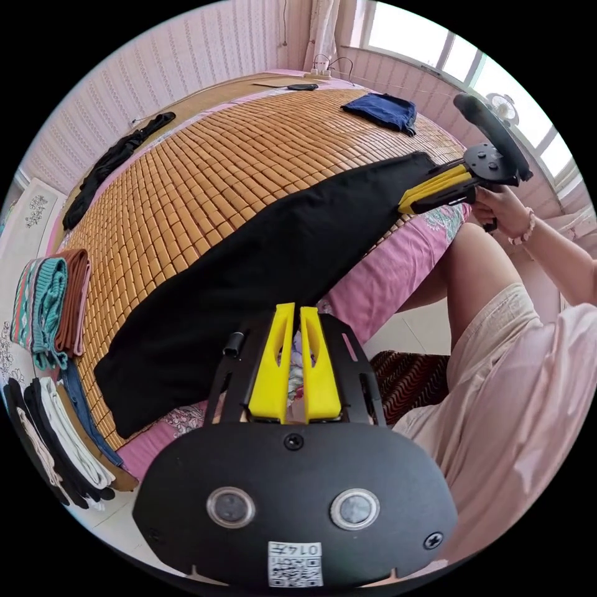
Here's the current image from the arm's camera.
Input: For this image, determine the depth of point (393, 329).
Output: 33.7 inches, roughly.
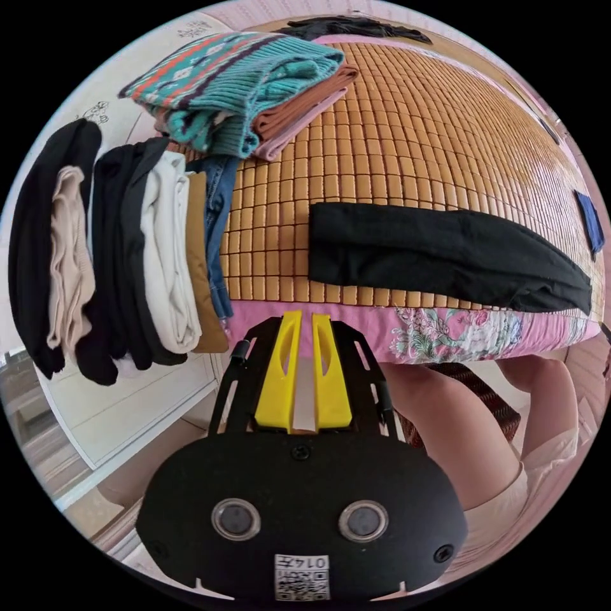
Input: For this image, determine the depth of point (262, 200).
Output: 11.1 inches, roughly.
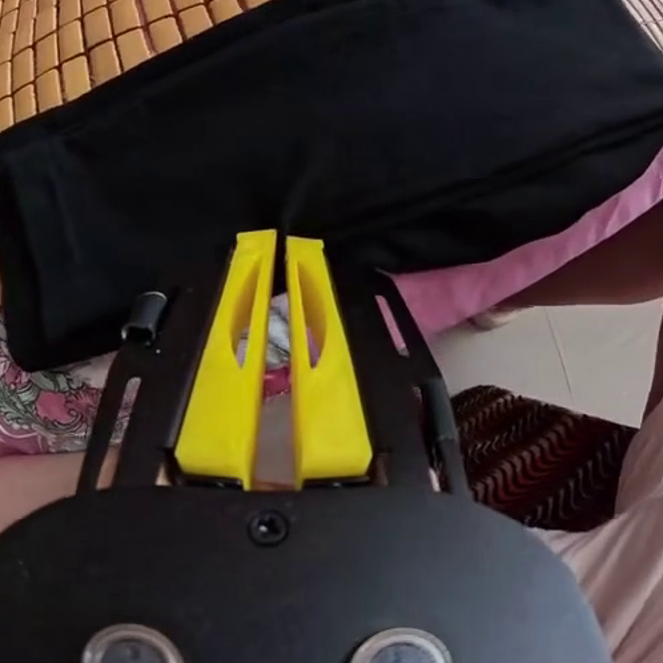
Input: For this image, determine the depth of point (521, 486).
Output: 16.4 inches, roughly.
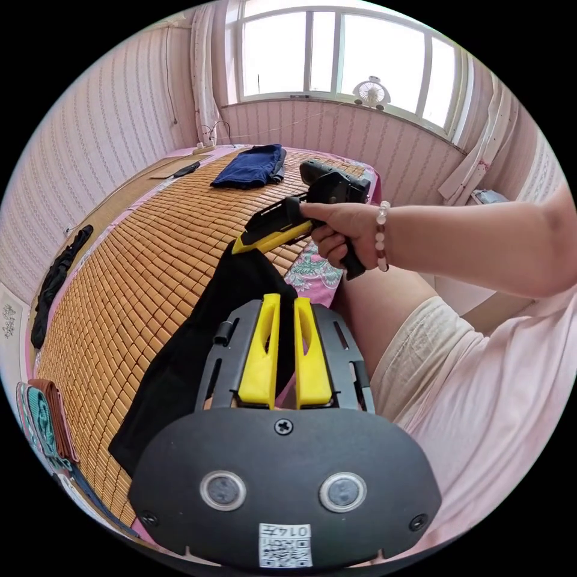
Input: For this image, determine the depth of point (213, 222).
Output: 18.6 inches, roughly.
